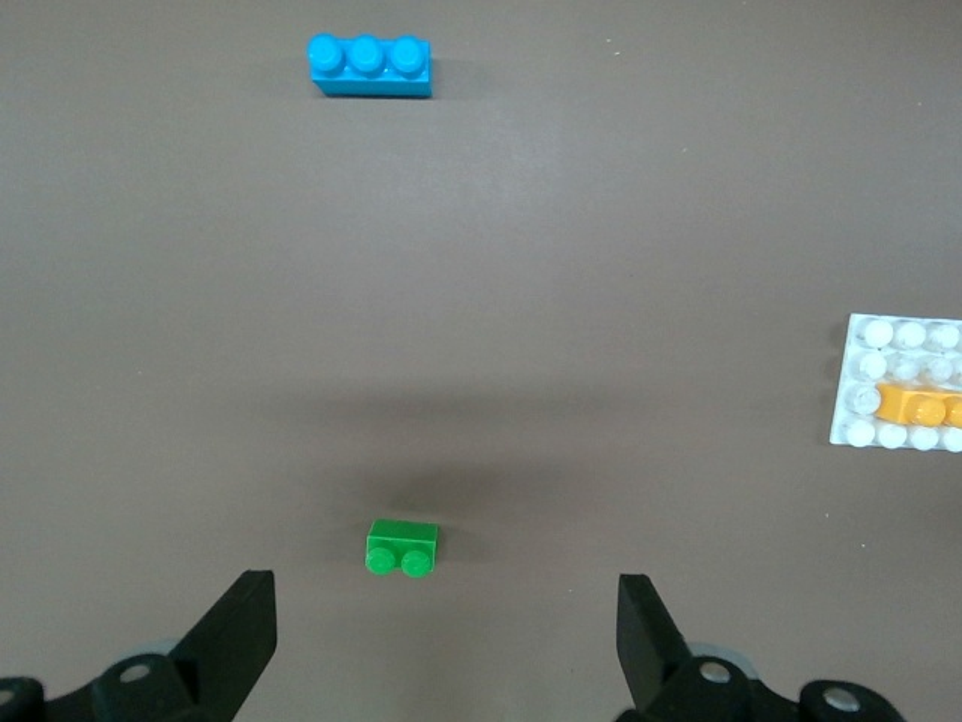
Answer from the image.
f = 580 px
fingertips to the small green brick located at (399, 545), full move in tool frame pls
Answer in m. left: 0.069 m; down: 0.130 m; forward: 0.353 m
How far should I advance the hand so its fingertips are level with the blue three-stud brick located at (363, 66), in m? about 0.305 m
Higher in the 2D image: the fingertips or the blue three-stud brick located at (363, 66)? the blue three-stud brick located at (363, 66)
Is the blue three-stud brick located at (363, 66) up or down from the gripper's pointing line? up
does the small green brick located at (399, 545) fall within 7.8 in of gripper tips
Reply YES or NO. NO
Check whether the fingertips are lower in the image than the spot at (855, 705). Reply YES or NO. NO
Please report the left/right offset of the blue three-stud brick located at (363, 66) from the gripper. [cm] left: 8.4 cm
